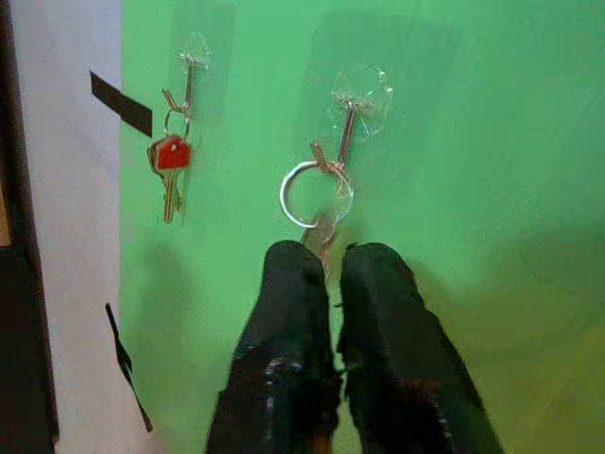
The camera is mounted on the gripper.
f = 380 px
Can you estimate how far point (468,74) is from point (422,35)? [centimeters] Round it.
Approx. 2 cm.
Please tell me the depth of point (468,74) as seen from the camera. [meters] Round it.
Approx. 0.10 m.
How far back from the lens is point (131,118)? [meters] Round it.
Approx. 0.25 m.
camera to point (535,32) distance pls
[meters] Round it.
Approx. 0.09 m.
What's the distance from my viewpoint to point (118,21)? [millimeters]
Approx. 248 mm.
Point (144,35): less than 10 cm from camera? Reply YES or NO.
NO.
